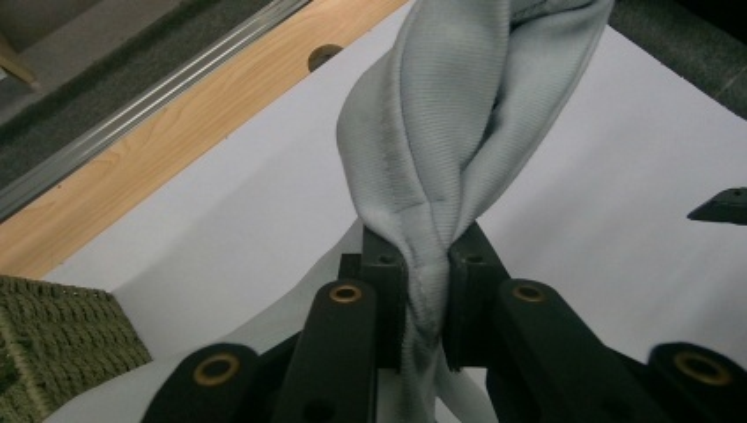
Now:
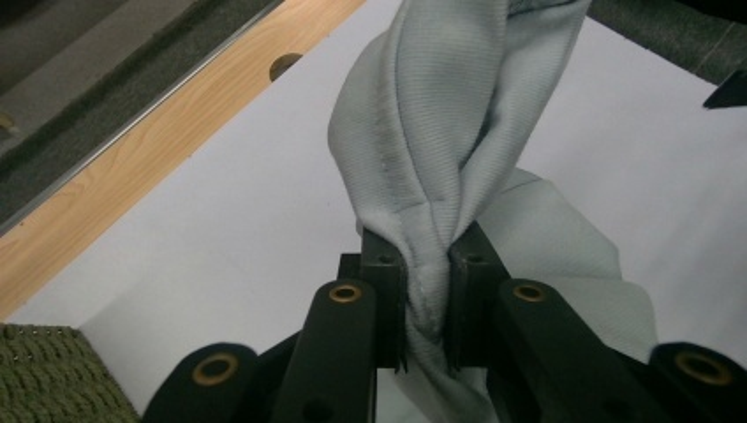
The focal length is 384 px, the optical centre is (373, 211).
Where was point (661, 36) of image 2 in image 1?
[689, 54]
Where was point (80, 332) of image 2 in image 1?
[113, 296]
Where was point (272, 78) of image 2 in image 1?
[310, 67]
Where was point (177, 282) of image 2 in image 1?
[207, 258]
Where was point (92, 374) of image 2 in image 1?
[125, 337]
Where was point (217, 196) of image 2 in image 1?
[251, 179]
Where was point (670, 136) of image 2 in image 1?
[694, 165]
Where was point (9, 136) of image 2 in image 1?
[31, 91]
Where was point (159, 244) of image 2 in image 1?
[192, 219]
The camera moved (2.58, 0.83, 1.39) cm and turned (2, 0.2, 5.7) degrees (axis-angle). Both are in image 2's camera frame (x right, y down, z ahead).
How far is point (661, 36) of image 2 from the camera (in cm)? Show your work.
Match in image 1: (689, 54)
Lens distortion: small
With the camera's turn undone = (689, 54) rotated by (-2, -0.2, -5.7) degrees = (666, 40)
Parallax in x = 666 - 661 = 5 px, too small to triangulate
Estimated depth ≈ 114.9 cm
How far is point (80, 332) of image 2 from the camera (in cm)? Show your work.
Match in image 1: (113, 296)
Lens distortion: small
With the camera's turn undone = (113, 296) rotated by (-2, -0.2, -5.7) degrees = (119, 336)
Parallax in x = 119 - 80 = 39 px
Pixels from centre = 119 - 373 = -254 px
Depth = (focal length × move right - pixels from centre × move ahead) / parallax = (384 × 2.58 - (-254) × 1.39) / 39 = (990.72 - (-353.06)) / 39 = 1343.78 / 39 = 34.5 cm
